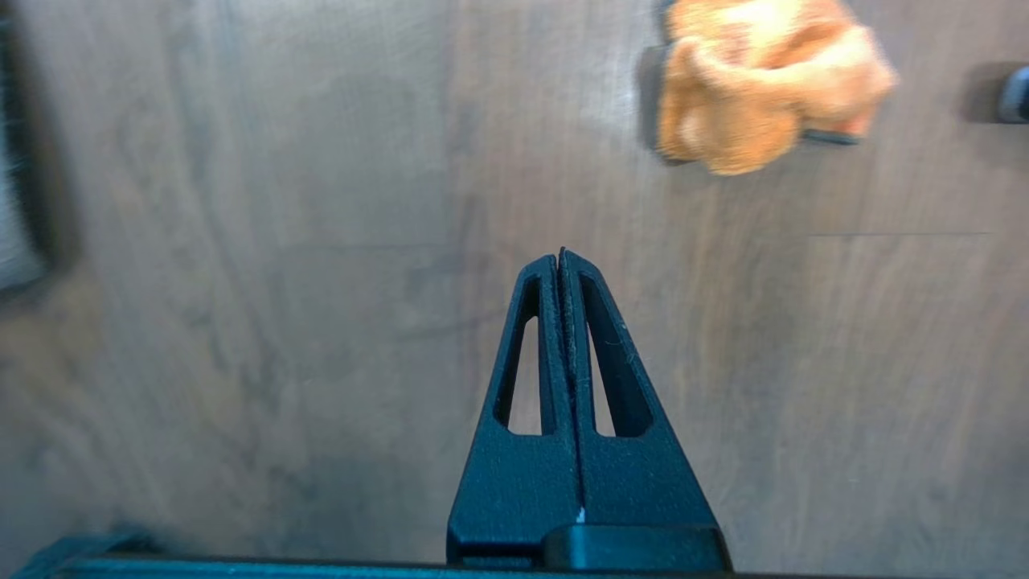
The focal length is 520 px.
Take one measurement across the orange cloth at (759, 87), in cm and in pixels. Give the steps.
Actual span ≈ 13.7 cm
Endpoints: (664, 87), (892, 87)
Span in pixels = 892 − 664 = 228 px
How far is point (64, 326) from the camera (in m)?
0.395
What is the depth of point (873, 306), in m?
0.373
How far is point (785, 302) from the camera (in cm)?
37.2
